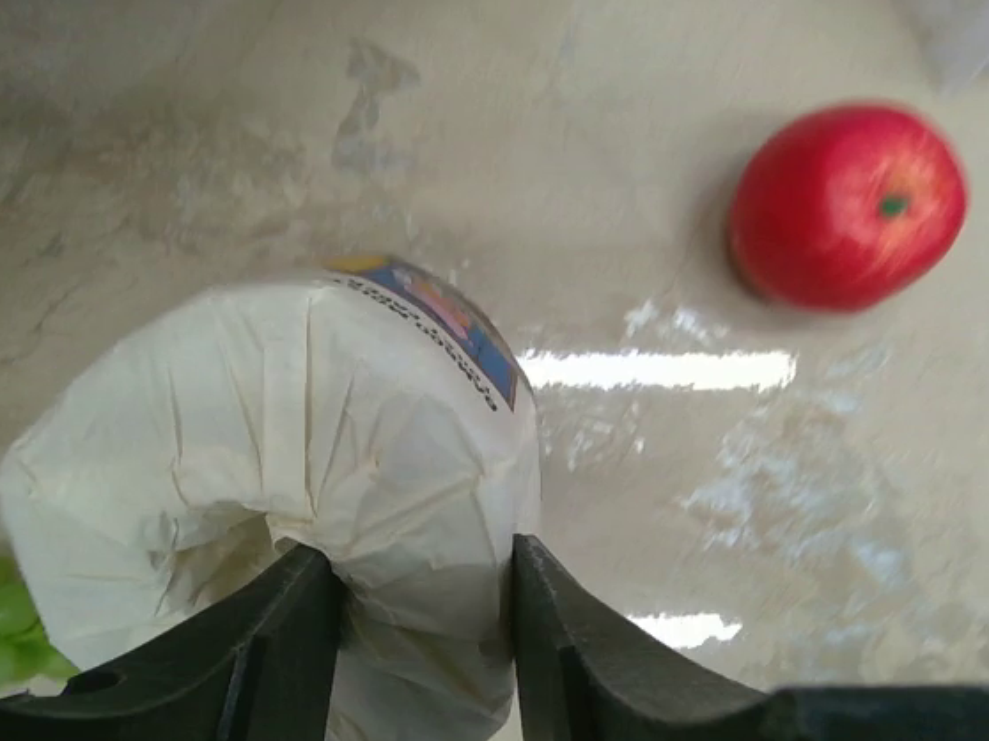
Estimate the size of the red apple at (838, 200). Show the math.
True size: about 7.0 cm
Edges: (795, 121), (890, 293)
Apparent size = sqrt((890 - 795)^2 + (293 - 121)^2) = 196 px
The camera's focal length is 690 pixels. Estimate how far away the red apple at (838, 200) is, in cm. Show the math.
Depth = focal length * true size / apparent size = 690 * 7.0 / 196 = 24.6 cm
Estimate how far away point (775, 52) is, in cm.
30.0
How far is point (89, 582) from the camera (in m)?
0.125
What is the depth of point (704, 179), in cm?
29.8
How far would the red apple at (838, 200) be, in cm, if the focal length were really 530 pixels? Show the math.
Depth = focal length * true size / apparent size = 530 * 7.0 / 196 = 18.9 cm
